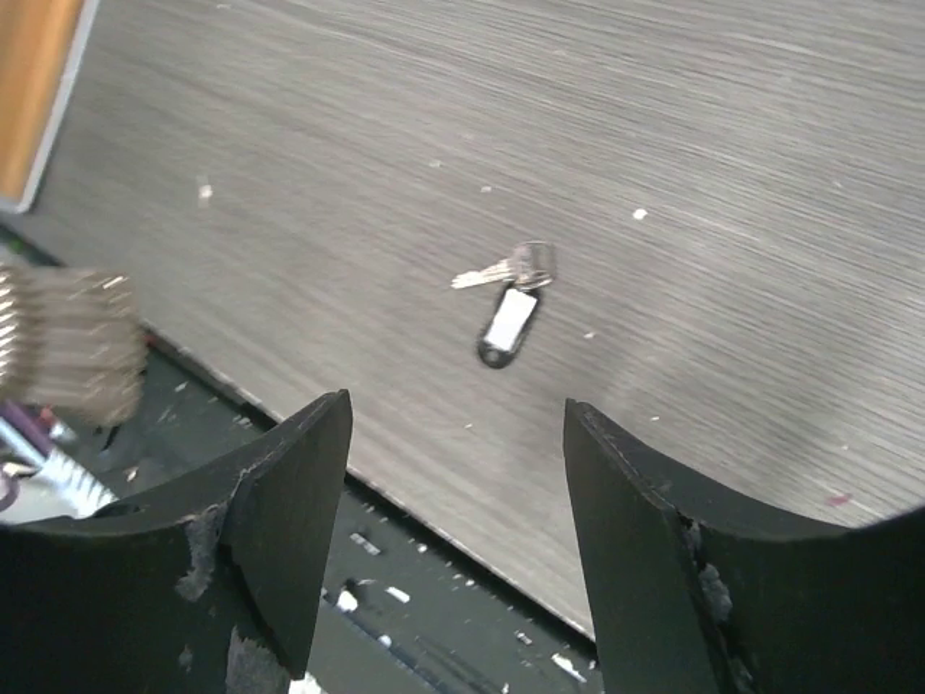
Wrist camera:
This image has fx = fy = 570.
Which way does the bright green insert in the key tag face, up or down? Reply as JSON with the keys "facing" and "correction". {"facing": "up", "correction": "The insert in the key tag is white, not bright green."}
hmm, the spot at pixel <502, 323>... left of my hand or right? Right for the spot at pixel <502, 323>.
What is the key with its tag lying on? A grey wood-grain surface
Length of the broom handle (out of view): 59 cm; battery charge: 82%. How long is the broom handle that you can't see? The broom handle is 59 cm long.
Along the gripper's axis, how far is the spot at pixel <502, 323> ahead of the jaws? Roughly 112 millimetres.
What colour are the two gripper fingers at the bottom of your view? Black
